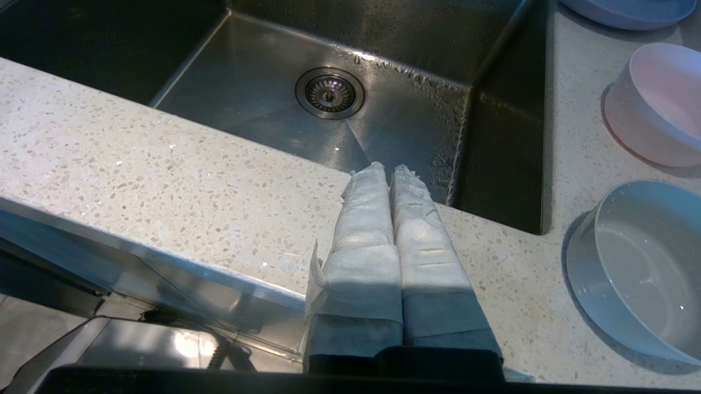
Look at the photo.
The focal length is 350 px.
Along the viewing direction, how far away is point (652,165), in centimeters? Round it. 31cm.
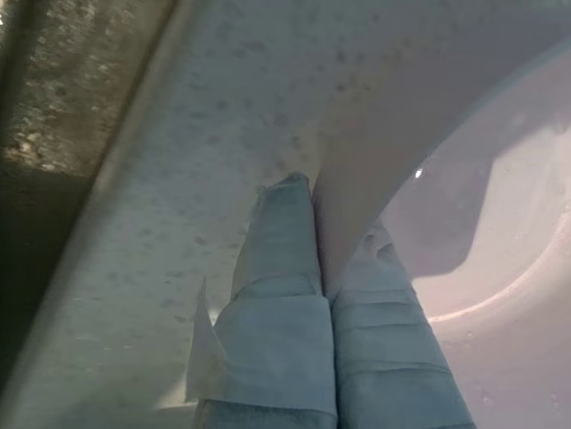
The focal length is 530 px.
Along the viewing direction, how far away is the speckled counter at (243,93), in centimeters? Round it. 14cm.
